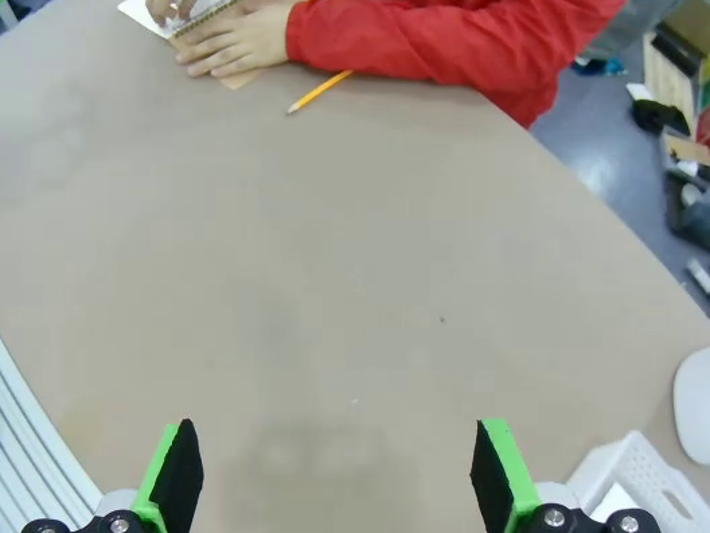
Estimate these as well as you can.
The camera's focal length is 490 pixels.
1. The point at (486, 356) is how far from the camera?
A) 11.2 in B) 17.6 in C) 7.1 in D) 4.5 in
B
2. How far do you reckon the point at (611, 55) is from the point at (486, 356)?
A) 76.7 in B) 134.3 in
A
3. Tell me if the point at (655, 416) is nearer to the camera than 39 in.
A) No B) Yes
B
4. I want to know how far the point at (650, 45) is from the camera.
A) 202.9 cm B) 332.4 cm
A
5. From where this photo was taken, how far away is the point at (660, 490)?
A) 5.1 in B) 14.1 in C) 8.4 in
B
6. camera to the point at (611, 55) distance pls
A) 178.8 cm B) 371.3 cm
A
